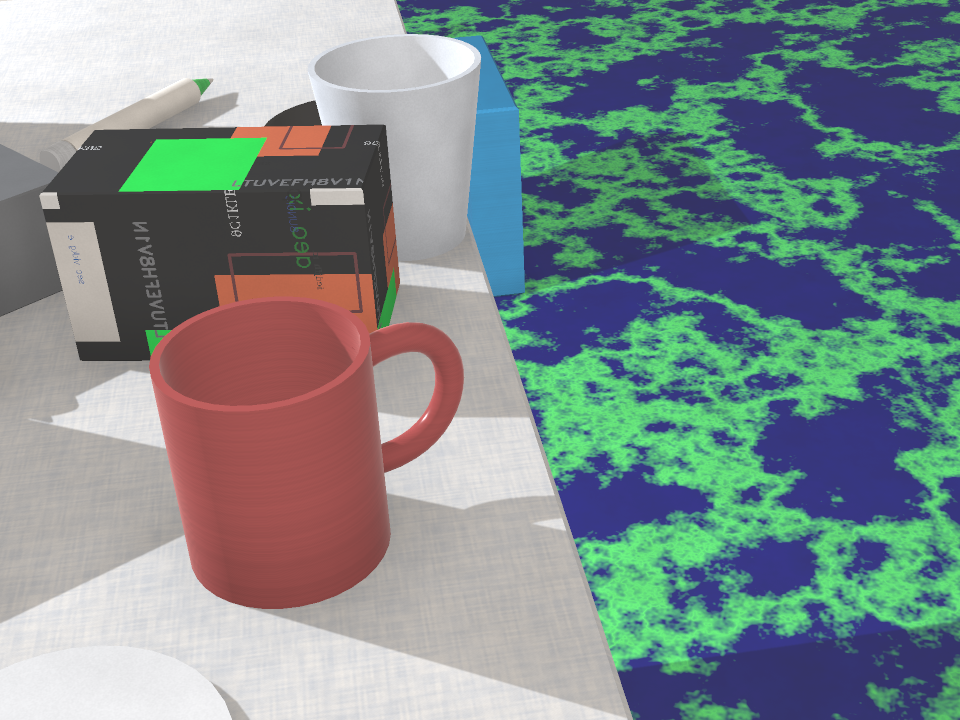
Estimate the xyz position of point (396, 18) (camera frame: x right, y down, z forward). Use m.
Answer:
(-0.060, -0.244, 0.931)

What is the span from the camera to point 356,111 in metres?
0.563

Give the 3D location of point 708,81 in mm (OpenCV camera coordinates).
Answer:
(498, -606, 2835)

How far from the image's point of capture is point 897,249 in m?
2.133

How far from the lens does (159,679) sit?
38.2cm

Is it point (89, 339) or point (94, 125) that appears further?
point (94, 125)

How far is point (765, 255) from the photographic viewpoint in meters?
2.137

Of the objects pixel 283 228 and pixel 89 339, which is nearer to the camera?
pixel 283 228

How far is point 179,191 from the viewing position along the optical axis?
501mm

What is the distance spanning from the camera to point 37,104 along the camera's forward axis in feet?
2.674

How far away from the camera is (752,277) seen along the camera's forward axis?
2076 millimetres

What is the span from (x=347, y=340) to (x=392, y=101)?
0.172 metres

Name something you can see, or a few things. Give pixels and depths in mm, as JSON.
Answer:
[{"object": "marker", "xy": [131, 118], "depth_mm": 749}, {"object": "cup", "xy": [411, 124], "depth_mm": 565}]

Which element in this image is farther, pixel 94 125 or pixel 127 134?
pixel 94 125

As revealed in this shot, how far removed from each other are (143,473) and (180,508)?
0.227 feet

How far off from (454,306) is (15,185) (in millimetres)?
202

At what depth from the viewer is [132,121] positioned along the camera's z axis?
2.456 ft

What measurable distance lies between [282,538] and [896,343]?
5.359 feet
